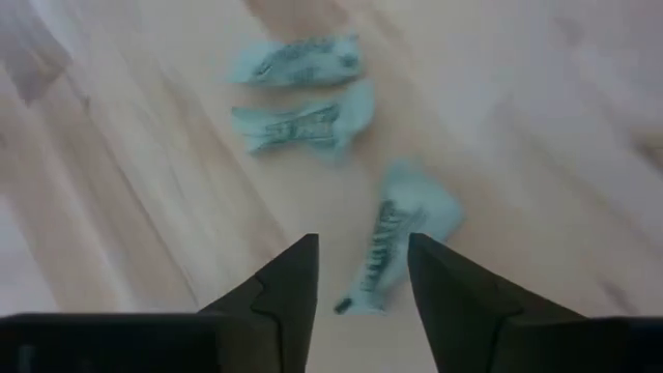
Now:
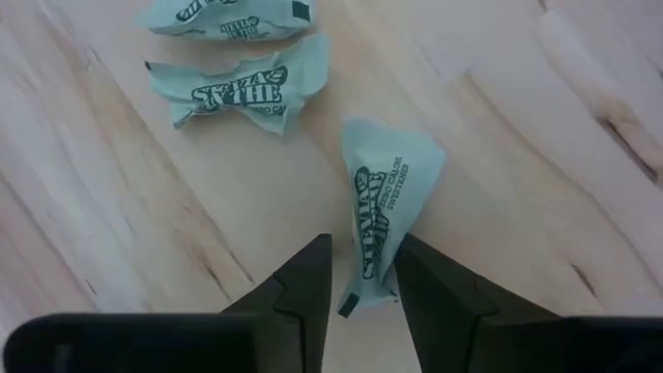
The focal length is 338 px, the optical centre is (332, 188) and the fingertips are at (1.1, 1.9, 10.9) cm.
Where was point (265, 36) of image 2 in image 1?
[322, 82]
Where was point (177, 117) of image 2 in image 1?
[253, 148]
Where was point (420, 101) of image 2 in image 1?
[456, 133]
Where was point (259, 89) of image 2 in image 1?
[316, 126]
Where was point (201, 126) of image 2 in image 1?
[271, 154]
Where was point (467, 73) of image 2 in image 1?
[502, 108]
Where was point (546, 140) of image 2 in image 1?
[579, 167]
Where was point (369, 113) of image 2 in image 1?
[409, 143]
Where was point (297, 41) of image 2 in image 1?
[348, 86]
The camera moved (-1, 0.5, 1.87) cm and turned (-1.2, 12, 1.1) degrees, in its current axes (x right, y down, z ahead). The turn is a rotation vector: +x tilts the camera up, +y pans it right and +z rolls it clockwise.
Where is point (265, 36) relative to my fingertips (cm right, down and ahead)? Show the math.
Match in image 1: (322, 82)
Lens distortion: small
Corrected for the turn = (322, 82) rotated by (1.2, -12, -1.1) degrees = (247, 72)
Shift in y = 72 - 36 = 36 px
Pixels from centre = 72 - 188 = -116 px
Depth = (focal length · move down - pixels from centre · move ahead) / shift = (338 · 0.5 - (-116) · 1.87) / 36 = (169 - (-216.92)) / 36 = 385.92 / 36 = 10.7 cm
Right of the camera = (x - centre x) · depth / focal length = (265 - 332) · 10.7 / 338 = -2.1 cm
Down from the camera = (y - centre y) · depth / focal length = (36 - 188) · 10.7 / 338 = -4.8 cm
From the fingertips = (right, down, depth) - fingertips = (-2.1, -4.8, 10.7) - (1.1, 1.9, 10.9) = (-3.2, -6.7, -0.2) cm
Between the fingers? no
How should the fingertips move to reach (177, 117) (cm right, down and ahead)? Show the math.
Match in image 1: (253, 148)
Lens distortion: small
Corrected for the turn = (253, 148) rotated by (1.2, -12, -1.1) degrees = (172, 140)
Shift in y = 140 - 117 = 23 px
Pixels from centre = 140 - 188 = -48 px
Depth = (focal length · move down - pixels from centre · move ahead) / shift = (338 · 0.5 - (-48) · 1.87) / 23 = (169 - (-89.76)) / 23 = 258.76 / 23 = 11.3 cm
Right of the camera = (x - centre x) · depth / focal length = (177 - 332) · 11.3 / 338 = -5.2 cm
Down from the camera = (y - centre y) · depth / focal length = (117 - 188) · 11.3 / 338 = -2.4 cm
From the fingertips = (right, down, depth) - fingertips = (-5.2, -2.4, 11.3) - (1.1, 1.9, 10.9) = (-6.3, -4.3, 0.4) cm
Between the fingers? no
